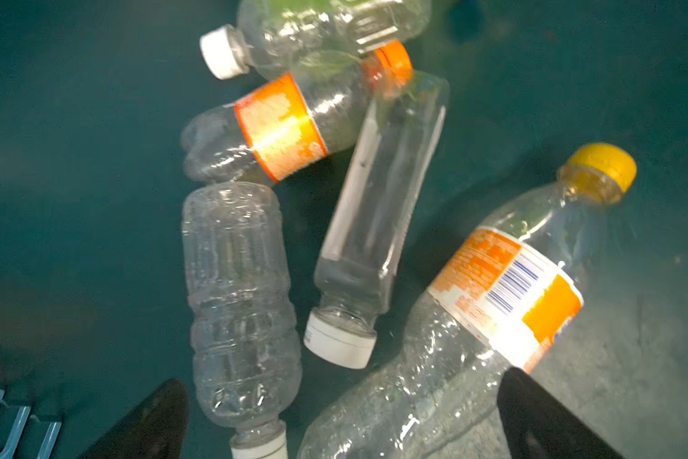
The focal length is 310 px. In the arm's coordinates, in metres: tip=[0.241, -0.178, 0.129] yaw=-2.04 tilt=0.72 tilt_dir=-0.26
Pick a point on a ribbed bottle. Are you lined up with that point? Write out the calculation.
Ribbed bottle: pixel (237, 299)
Going straight down, the gripper lands at: (357, 348)
Error right in the image ≈ -0.066 m
Error up in the image ≈ 0.024 m
Image right, in the arm's axes = (cos(yaw), sin(yaw)) = (cos(-2.04), sin(-2.04)) = (-0.452, -0.892)
Image up, in the arm's axes = (-sin(yaw), cos(yaw)) = (0.892, -0.452)
Move = error right × image right + error up × image up = -0.066 × (-0.452, -0.892) + 0.024 × (0.892, -0.452) = (0.051, 0.048) m
Goal = tip + move = (0.241, -0.178) + (0.051, 0.048) = (0.292, -0.130) m
Length of the move = √(0.051² + 0.048²) = 0.070 m
Lined up (within 0.02 m)? 0.070 ≥ 0.02, so no
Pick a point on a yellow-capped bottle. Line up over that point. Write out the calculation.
Yellow-capped bottle: pixel (499, 290)
Going straight down, the gripper lands at: (357, 348)
Error right in the image ≈ 0.069 m
Error up in the image ≈ 0.027 m
Image right, in the arm's axes = (cos(yaw), sin(yaw)) = (cos(-2.04), sin(-2.04)) = (-0.452, -0.892)
Image up, in the arm's axes = (-sin(yaw), cos(yaw)) = (0.892, -0.452)
Move = error right × image right + error up × image up = 0.069 × (-0.452, -0.892) + 0.027 × (0.892, -0.452) = (-0.007, -0.074) m
Goal = tip + move = (0.241, -0.178) + (-0.007, -0.074) = (0.234, -0.252) m
Length of the move = √((-0.007)² + (-0.074)²) = 0.074 m
Already lined up (within 0.02 m)? 0.074 ≥ 0.02, so no
